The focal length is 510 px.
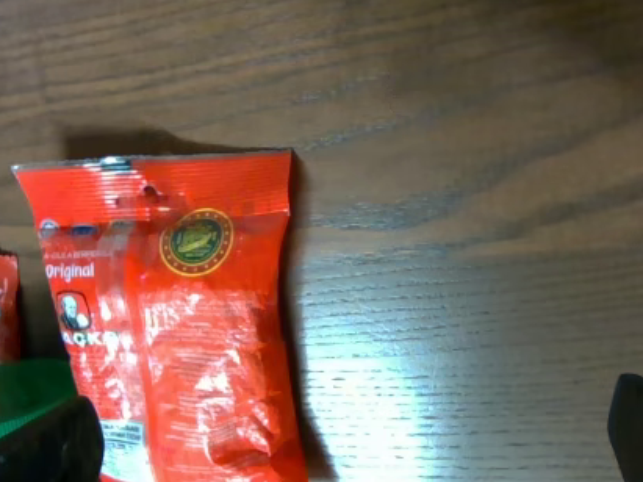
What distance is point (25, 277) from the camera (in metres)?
0.249

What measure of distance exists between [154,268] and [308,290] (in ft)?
0.201

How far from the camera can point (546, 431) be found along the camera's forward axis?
196 millimetres

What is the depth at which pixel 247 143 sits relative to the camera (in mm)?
205

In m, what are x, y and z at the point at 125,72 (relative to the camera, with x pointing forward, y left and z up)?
(0.213, 0.081, 0.070)

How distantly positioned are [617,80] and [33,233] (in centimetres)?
25.2

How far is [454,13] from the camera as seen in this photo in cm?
17.5

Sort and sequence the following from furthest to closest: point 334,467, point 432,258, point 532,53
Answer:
point 334,467 → point 432,258 → point 532,53

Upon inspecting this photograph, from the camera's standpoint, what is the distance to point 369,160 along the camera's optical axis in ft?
0.635

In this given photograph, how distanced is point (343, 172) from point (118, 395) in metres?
0.127

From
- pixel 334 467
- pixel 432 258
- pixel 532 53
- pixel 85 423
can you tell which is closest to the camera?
pixel 85 423

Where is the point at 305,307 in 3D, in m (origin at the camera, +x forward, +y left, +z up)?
(0.213, 0.006, -0.028)

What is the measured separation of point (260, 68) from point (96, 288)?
0.106m

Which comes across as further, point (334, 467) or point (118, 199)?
point (334, 467)

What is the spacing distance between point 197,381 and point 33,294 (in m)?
0.111

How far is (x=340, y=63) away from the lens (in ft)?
0.621

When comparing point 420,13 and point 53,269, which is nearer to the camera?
point 420,13

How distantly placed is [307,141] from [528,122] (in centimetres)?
8.1

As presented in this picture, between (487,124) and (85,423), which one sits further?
(487,124)

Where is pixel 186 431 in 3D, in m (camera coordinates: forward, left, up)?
(0.199, 0.052, -0.074)

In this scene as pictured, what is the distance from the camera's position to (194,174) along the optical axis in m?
0.200

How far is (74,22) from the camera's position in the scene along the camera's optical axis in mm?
215

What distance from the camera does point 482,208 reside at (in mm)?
186
